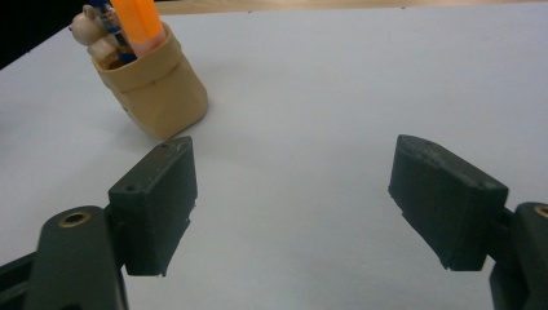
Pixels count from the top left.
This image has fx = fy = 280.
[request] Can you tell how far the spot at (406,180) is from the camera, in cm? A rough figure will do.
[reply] 9 cm
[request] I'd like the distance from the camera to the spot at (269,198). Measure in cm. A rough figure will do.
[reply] 19 cm
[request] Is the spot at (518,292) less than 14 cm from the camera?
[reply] yes
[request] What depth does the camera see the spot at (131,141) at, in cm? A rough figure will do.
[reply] 27 cm
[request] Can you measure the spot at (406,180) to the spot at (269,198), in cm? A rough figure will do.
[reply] 11 cm
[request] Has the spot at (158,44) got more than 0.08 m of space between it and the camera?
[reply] yes
